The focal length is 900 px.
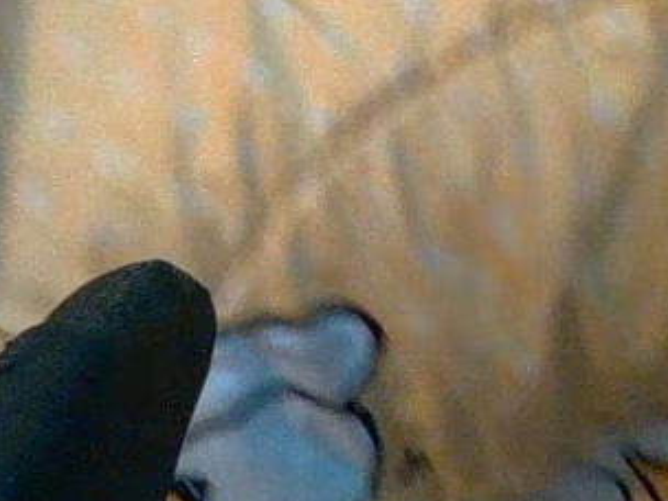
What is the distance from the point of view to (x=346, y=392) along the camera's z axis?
0.348m

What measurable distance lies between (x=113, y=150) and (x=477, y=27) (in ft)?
0.426

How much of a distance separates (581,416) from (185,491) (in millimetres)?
174

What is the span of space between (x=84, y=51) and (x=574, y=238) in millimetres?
185

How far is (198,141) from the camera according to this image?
12.06 inches

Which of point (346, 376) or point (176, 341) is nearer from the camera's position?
point (176, 341)

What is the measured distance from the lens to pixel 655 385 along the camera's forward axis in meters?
0.394

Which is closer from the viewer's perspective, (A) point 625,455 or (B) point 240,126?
(B) point 240,126

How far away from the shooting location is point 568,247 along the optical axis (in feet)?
1.051

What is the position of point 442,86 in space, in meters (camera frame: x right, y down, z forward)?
(0.037, -0.055, 0.302)

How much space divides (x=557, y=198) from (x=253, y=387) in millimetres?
130

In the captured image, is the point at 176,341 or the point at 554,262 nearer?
the point at 176,341

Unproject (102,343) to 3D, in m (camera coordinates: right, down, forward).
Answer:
(-0.020, 0.008, 0.080)

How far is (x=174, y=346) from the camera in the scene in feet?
0.310

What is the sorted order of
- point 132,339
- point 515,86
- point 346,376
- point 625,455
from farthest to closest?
1. point 625,455
2. point 346,376
3. point 515,86
4. point 132,339

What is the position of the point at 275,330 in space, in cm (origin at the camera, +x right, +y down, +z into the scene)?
(-2.1, 2.9, 32.7)

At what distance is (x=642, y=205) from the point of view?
316mm

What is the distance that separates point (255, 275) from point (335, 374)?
0.174 feet

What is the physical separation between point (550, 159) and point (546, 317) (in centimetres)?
6.5

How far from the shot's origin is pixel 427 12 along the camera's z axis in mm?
303

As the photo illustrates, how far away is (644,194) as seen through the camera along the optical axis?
12.39 inches

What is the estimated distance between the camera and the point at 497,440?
0.393 m

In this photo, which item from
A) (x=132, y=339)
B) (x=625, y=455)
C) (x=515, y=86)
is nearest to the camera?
(x=132, y=339)
